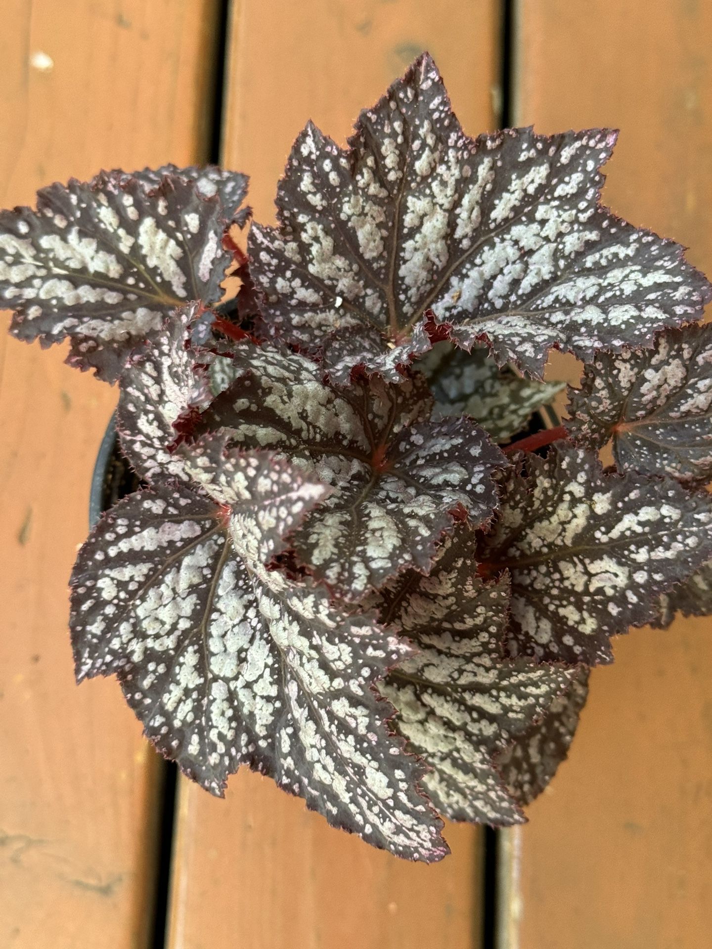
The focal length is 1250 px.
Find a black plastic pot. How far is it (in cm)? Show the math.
Position in the image: (109, 475)
Edge pixels: (92, 527), (115, 413)
Span in pixels = sqrt((115 - 92)**2 + (527 - 413)**2) = 116 px
Actual span ~ 4.3 cm
Distance = focal length * actual span / span in pixels = 1250 * 4.3 / 116 = 46.3 cm
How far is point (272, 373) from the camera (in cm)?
36.5
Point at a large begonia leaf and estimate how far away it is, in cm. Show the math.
Position in the image: (245, 651)
Edge pixels: (122, 500), (422, 859)
Span in pixels = sqrt((422 - 122)**2 + (859 - 500)**2) = 468 px
Actual span ~ 14.3 cm
Distance = focal length * actual span / span in pixels = 1250 * 14.3 / 468 = 38.2 cm
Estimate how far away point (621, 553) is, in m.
0.39
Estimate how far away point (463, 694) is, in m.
0.41
